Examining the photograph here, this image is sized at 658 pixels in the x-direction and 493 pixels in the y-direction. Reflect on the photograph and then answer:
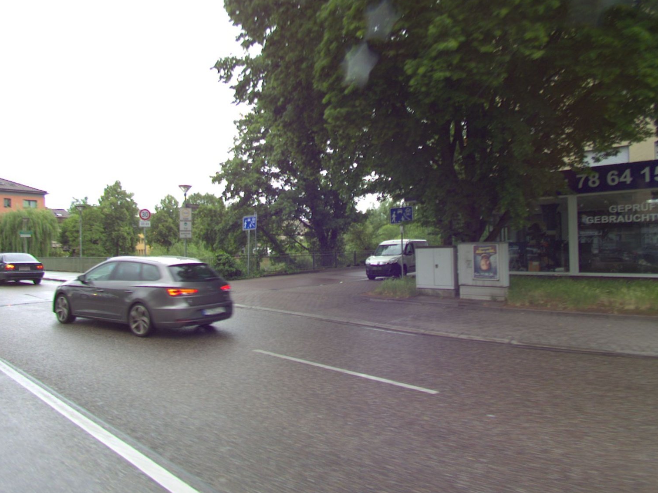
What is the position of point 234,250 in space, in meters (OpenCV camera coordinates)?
(-6.93, 0.30, 31.27)

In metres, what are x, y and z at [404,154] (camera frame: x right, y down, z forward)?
(2.14, -2.55, 12.60)

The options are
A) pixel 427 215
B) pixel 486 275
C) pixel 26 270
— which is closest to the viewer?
pixel 486 275

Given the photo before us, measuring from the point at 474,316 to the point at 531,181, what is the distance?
3885 millimetres

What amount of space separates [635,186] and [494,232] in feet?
20.7

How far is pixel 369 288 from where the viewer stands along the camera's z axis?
51.6ft

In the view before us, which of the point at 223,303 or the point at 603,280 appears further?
the point at 603,280

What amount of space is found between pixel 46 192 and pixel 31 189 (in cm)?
230

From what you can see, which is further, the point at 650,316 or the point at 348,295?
the point at 348,295

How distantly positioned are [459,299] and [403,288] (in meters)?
1.71

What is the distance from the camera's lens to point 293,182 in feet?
97.5

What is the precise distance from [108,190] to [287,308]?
228 feet

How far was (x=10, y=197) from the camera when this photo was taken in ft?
216

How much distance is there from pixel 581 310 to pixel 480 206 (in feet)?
11.9

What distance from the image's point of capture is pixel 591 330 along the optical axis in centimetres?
857

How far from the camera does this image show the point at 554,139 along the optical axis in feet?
40.2

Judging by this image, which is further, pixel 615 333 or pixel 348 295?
pixel 348 295

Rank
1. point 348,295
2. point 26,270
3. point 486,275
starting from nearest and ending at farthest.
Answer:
point 486,275
point 348,295
point 26,270

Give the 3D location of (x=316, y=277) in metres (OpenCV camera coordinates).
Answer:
(-0.66, 1.54, 21.99)

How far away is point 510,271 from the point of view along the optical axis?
447 inches

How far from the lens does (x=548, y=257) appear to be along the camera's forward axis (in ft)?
62.2

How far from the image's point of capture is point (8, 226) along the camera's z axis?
173ft

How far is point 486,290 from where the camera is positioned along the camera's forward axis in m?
11.6
